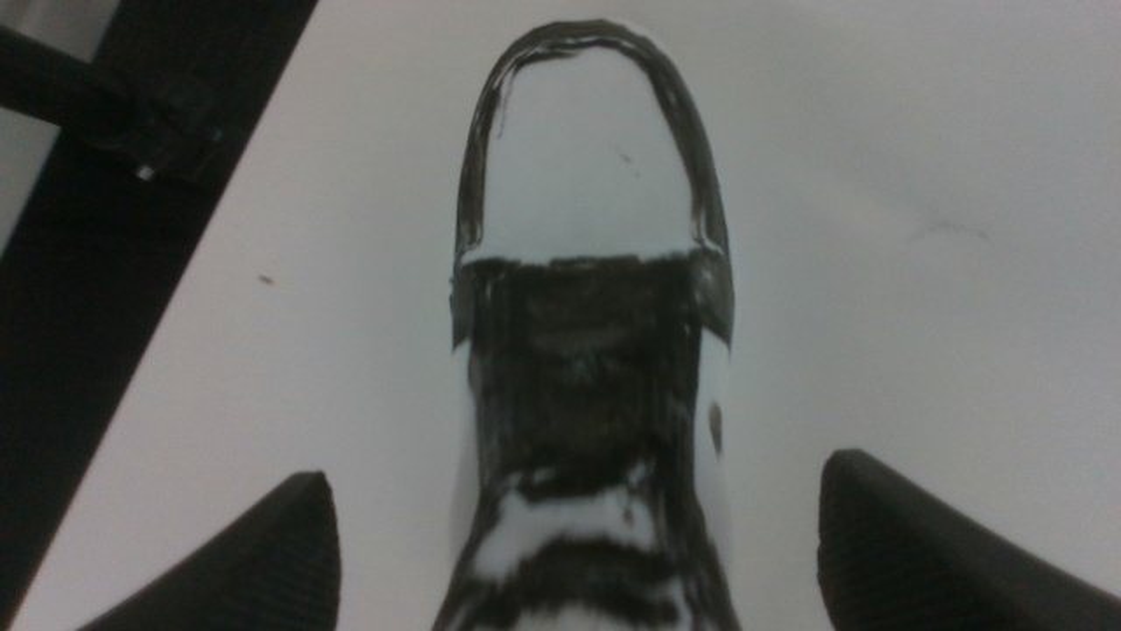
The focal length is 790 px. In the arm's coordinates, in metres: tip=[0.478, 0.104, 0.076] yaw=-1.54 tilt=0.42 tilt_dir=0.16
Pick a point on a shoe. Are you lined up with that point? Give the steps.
Shoe: pixel (587, 351)
Where the gripper would land: (594, 510)
Offset right in the image ≈ 0.001 m
Offset up in the image ≈ 0.024 m
Image right, in the arm's axes = (cos(yaw), sin(yaw)) = (cos(-1.54), sin(-1.54)) = (0.031, -1.000)
Image up, in the arm's axes = (-sin(yaw), cos(yaw)) = (1.000, 0.031)
Move = offset right × image right + offset up × image up = 0.001 × (0.031, -1.000) + 0.024 × (1.000, 0.031) = (0.024, 0.000) m
Goal = tip + move = (0.478, 0.104) + (0.024, 0.000) = (0.502, 0.104) m
Length of the move = √(0.024² + 0.000²) = 0.024 m
Lined up (within 0.02 m)? 0.024 ≥ 0.02, so no
